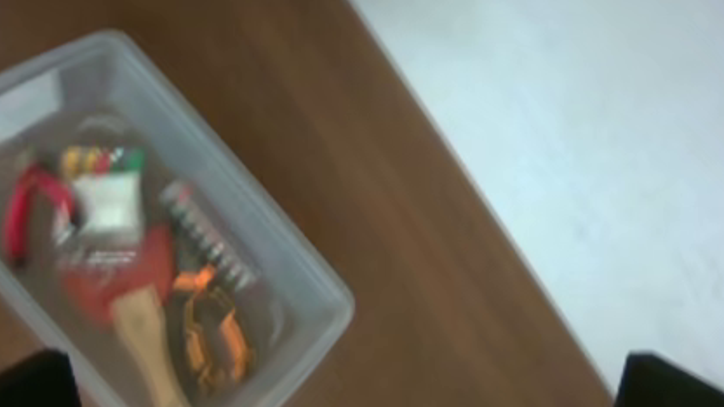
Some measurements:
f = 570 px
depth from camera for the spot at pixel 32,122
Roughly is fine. Depth: 47 cm.
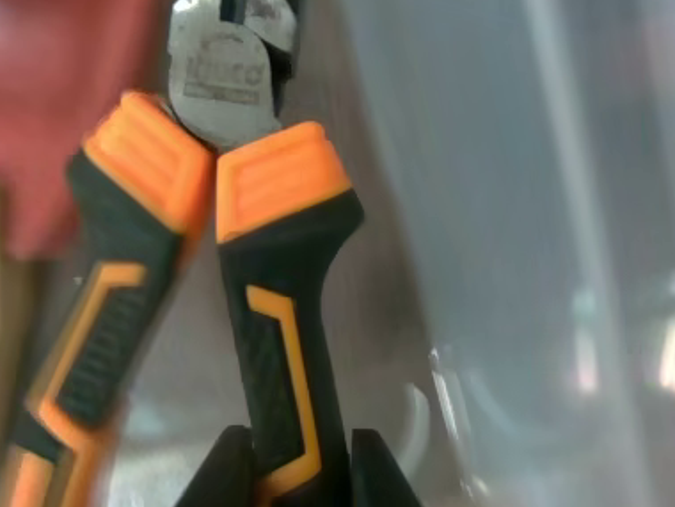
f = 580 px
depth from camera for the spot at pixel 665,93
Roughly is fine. Depth: 14 cm.
